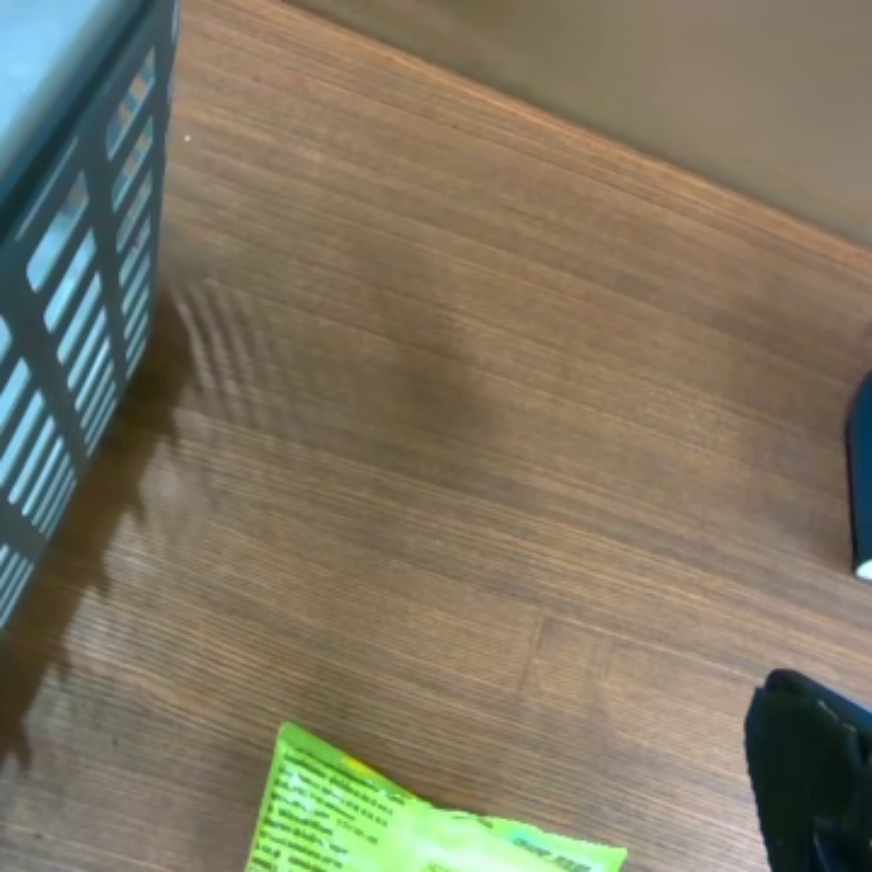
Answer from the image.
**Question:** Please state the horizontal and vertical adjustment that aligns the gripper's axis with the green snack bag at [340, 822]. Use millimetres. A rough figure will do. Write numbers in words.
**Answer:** Left by eight millimetres, then down by one hundred ninety-nine millimetres.

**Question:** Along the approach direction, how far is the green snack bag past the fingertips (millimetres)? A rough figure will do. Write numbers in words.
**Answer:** One hundred thirty-nine millimetres.

